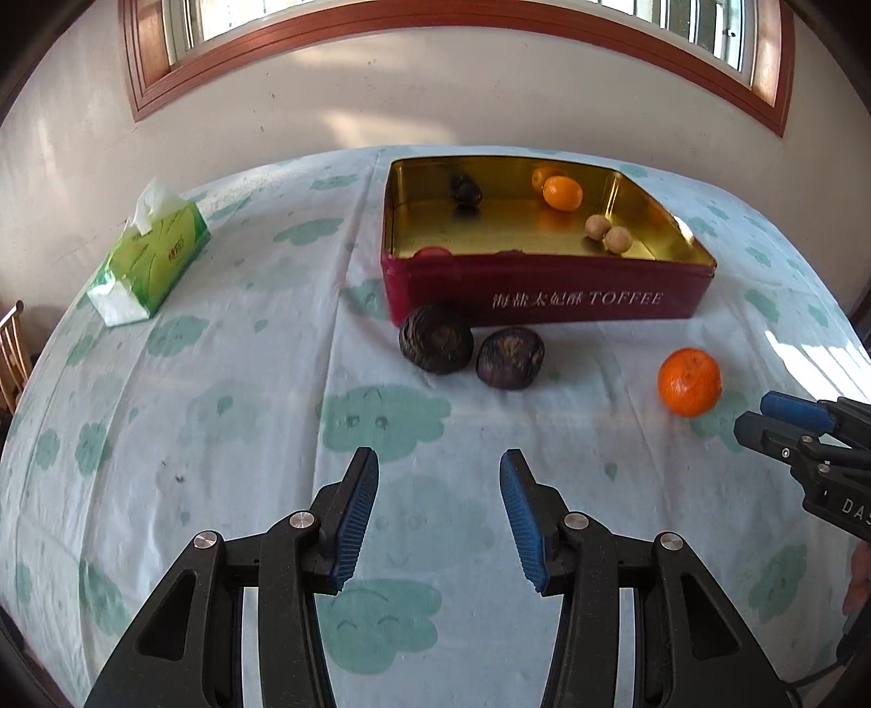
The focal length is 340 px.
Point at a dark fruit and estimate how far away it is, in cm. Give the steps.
Position in the image: (436, 340)
Edges: (406, 319), (469, 361)
Size in the image = sqrt((469 - 406)**2 + (361 - 319)**2) = 76 px
True size ~ 3.8 cm
Distance from the camera = focal length * true size / size in the image = 340 * 3.8 / 76 = 17.0 cm
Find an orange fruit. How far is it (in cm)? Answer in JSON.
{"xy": [691, 382], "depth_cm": 13.9}
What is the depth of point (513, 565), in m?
0.120
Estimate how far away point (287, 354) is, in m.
0.191
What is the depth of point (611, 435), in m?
0.154
